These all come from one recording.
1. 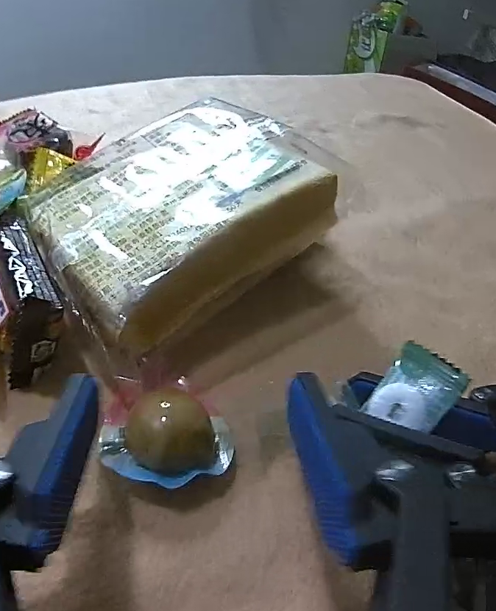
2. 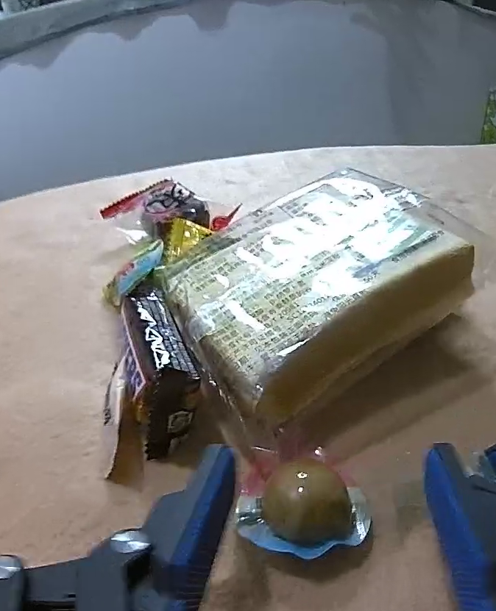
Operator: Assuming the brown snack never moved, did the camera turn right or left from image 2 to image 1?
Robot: right
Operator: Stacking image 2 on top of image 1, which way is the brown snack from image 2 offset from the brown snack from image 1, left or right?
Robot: right
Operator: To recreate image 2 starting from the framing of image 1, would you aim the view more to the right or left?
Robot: left
